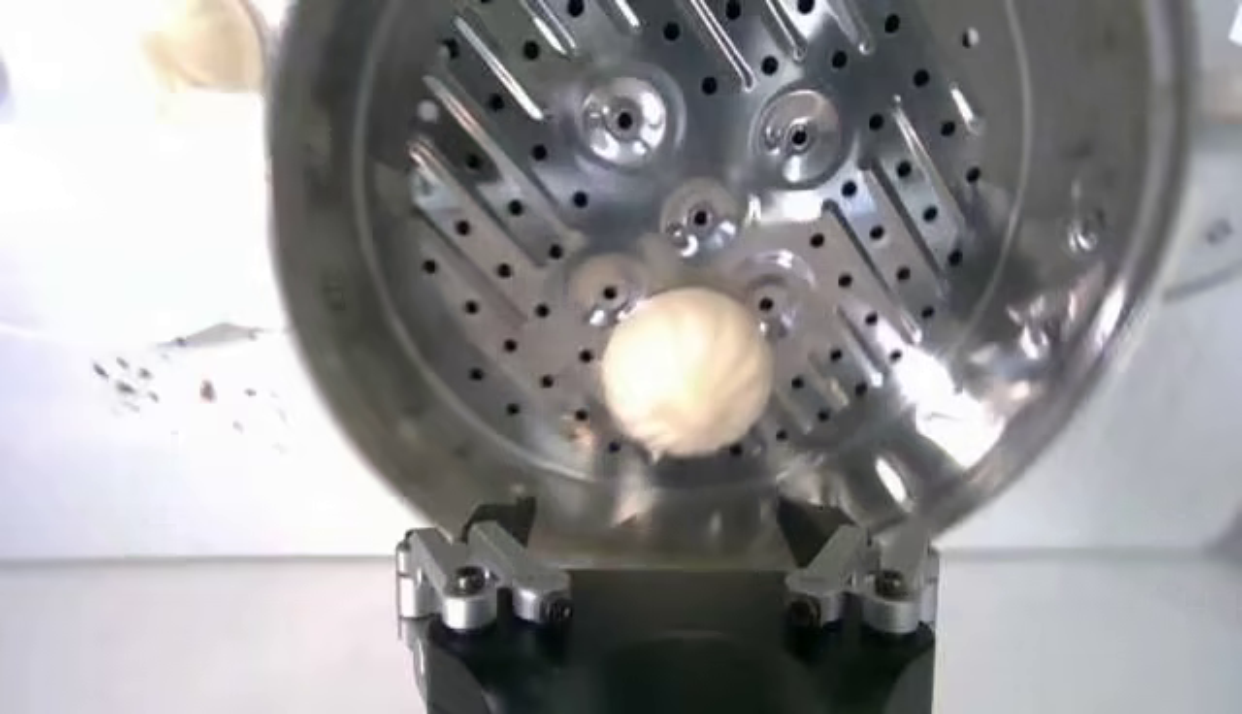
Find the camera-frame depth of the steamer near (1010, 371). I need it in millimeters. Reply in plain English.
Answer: From the viewpoint of this photo, the steamer near (1010, 371) is 263mm away.
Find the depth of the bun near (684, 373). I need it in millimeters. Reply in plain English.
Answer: From the viewpoint of this photo, the bun near (684, 373) is 261mm away.
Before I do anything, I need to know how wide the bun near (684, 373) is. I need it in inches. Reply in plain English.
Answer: Side to side, the width of the bun near (684, 373) is about 3.0in.
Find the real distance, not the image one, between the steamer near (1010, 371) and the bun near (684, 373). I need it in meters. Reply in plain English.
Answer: distance from the steamer near (1010, 371) to the bun near (684, 373) is roughly 0.136m
